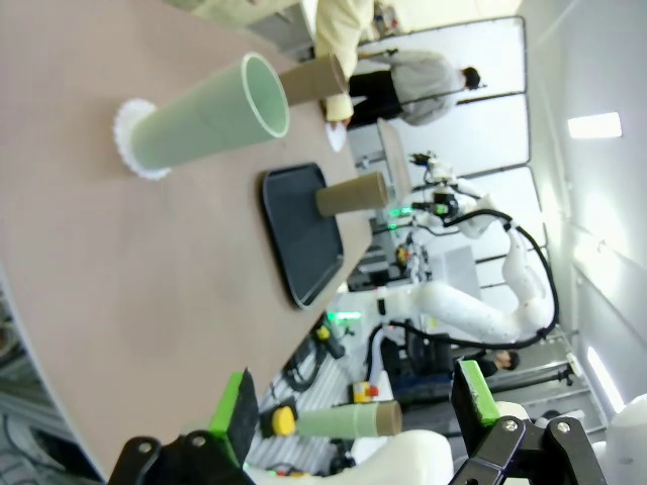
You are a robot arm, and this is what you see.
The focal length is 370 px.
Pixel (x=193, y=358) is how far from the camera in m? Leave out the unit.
0.395
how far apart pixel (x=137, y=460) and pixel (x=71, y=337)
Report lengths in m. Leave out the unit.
0.247
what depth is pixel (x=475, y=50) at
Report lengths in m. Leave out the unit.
3.408
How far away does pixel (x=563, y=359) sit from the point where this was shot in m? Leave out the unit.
3.689
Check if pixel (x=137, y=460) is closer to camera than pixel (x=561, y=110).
Yes.
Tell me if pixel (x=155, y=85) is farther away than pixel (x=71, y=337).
Yes.
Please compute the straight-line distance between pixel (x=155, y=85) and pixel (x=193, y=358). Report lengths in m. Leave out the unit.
0.340
